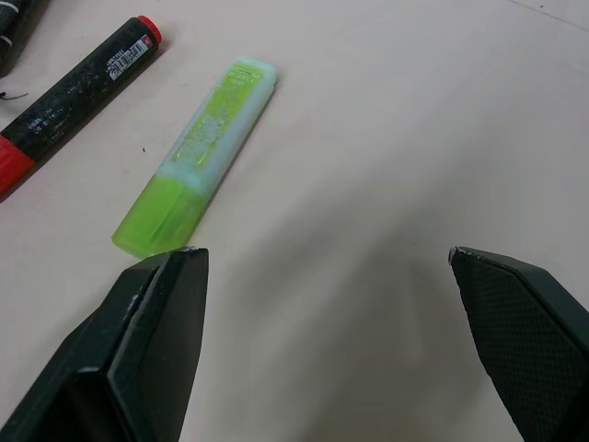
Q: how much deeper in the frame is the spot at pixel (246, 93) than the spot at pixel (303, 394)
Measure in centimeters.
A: 3.6 cm
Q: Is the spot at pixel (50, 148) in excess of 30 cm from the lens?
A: No
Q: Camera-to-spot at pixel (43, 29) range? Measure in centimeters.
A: 18.9 cm
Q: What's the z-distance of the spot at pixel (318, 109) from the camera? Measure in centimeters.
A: 17.0 cm
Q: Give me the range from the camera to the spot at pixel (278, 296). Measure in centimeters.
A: 13.2 cm
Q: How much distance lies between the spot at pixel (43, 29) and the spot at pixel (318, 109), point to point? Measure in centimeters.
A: 15.3 cm
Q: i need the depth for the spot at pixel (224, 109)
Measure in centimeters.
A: 14.9 cm
